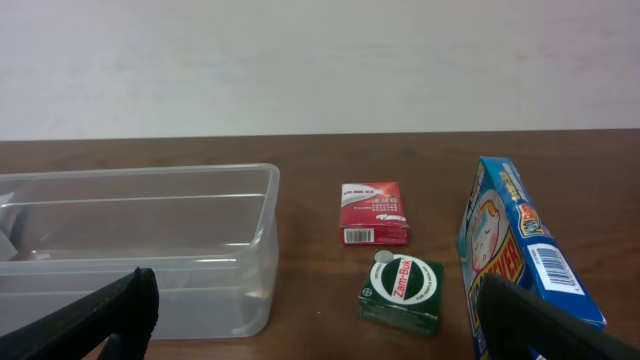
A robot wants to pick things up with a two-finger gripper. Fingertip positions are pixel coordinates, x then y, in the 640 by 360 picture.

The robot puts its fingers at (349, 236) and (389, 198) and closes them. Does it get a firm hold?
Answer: No

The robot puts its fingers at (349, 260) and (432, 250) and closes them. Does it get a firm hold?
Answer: No

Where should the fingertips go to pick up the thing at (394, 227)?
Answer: [[333, 218], [409, 218]]

